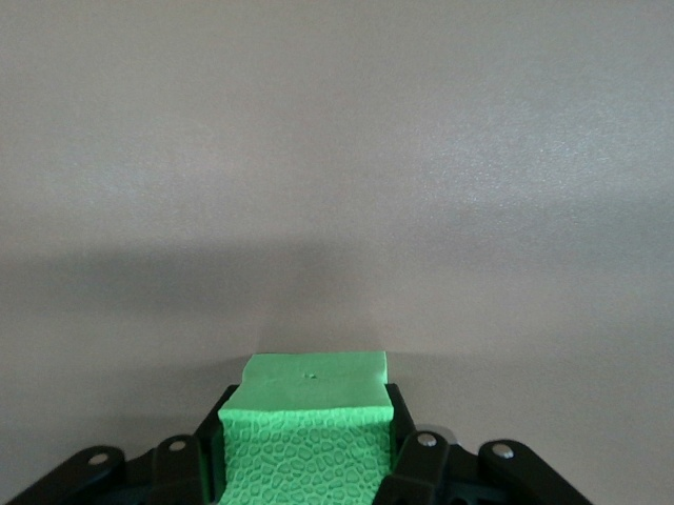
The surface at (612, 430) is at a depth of 18.1 cm.
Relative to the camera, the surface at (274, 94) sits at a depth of 17.7 cm.
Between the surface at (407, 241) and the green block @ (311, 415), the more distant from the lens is the surface at (407, 241).
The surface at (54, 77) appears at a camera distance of 18.1 cm.
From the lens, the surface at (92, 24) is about 17.9 cm away.
